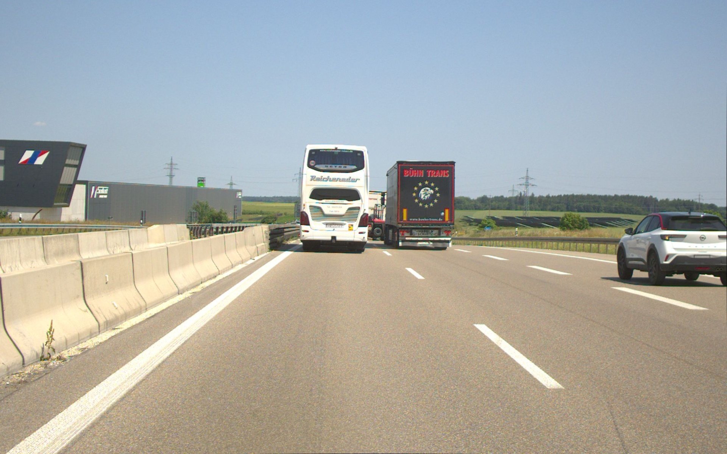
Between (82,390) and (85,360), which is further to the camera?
(85,360)

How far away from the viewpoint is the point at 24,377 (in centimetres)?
1146

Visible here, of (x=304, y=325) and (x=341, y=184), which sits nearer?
(x=304, y=325)

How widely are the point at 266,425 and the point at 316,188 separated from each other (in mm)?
37589

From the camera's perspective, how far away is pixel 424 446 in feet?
27.4

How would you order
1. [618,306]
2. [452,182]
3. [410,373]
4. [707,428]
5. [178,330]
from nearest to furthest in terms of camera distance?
1. [707,428]
2. [410,373]
3. [178,330]
4. [618,306]
5. [452,182]

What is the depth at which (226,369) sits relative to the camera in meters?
12.0

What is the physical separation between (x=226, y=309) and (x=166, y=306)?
1357 millimetres

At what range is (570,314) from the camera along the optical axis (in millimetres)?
19044

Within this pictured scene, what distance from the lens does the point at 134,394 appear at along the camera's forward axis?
1050 centimetres

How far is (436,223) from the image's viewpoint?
56.8 meters

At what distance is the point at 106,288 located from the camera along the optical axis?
1623 centimetres

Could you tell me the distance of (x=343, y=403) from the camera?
10121 mm

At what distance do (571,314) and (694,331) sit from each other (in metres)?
2.75

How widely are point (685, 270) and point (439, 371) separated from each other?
14625 mm

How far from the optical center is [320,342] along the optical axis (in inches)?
576

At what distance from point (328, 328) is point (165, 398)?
6226mm

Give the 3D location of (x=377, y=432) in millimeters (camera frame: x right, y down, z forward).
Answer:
(111, 1430, 8899)

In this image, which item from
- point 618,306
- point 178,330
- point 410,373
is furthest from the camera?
point 618,306

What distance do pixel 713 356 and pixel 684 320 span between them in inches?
172

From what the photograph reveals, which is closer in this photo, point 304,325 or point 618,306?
point 304,325

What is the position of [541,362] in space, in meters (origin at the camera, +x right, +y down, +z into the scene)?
(1.80, 1.39, 12.92)

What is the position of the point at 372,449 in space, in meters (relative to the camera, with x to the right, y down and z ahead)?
(0.07, 1.45, 8.31)
